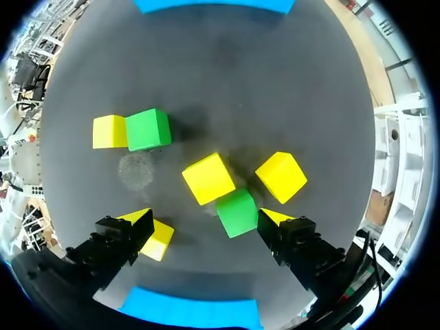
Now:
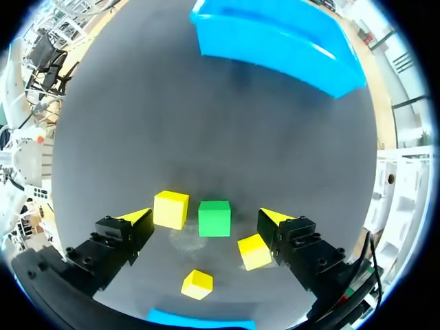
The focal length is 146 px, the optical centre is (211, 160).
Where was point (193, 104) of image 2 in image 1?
[133, 47]
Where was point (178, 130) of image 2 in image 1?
[121, 68]
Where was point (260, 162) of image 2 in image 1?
[192, 67]
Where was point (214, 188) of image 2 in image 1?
[148, 103]
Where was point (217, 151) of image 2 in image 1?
[150, 71]
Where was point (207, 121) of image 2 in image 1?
[142, 53]
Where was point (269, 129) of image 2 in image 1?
[198, 40]
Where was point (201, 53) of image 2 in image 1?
[142, 15]
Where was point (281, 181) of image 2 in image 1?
[221, 79]
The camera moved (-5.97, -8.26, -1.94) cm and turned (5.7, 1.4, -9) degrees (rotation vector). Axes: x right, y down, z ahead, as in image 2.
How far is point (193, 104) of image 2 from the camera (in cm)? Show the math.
Same point in image 1: (133, 47)
Lens distortion: too large to triangulate
Depth by eye ≈ 15.3 cm
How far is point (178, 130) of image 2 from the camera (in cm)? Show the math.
Same point in image 1: (121, 68)
Lens distortion: too large to triangulate
Depth by eye ≈ 15.4 cm
